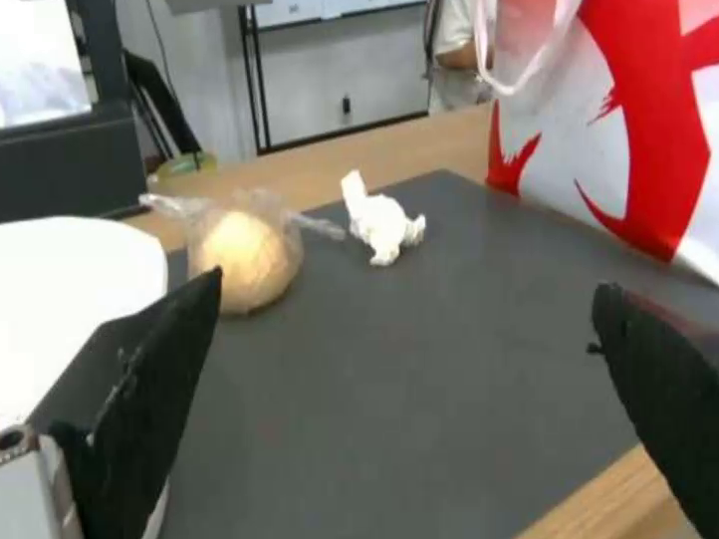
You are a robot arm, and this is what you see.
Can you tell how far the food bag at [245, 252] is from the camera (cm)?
37.7 cm
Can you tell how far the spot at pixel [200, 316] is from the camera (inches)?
4.5 in
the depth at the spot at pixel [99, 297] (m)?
0.280 m
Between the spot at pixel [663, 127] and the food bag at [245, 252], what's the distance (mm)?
325 mm
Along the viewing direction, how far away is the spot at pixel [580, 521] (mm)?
223 mm
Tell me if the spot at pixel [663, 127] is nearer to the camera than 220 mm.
no
